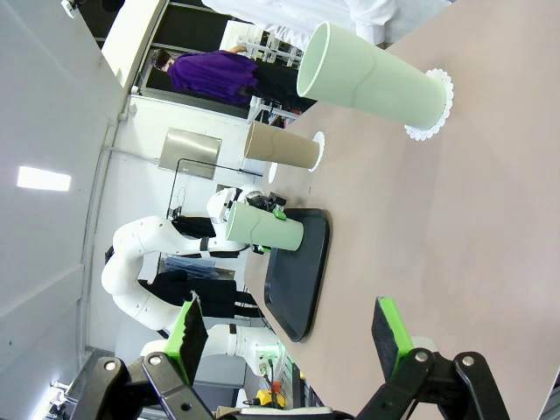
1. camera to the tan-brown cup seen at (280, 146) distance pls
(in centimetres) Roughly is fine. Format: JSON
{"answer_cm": 66}
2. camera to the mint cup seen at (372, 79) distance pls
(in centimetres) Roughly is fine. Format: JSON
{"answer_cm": 29}
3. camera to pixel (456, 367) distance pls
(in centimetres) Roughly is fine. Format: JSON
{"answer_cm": 9}
